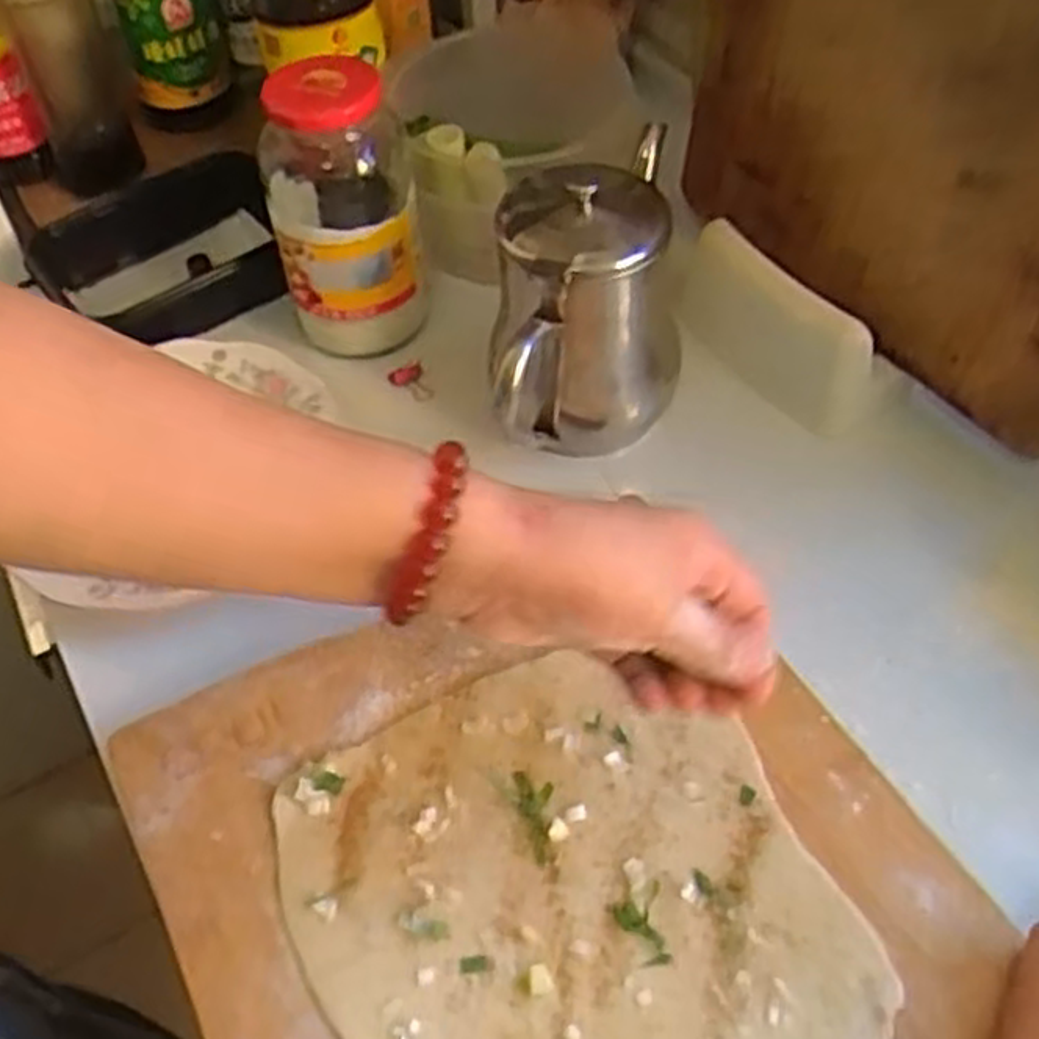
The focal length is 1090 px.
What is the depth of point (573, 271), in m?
0.525
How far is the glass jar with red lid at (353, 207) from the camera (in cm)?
64.5
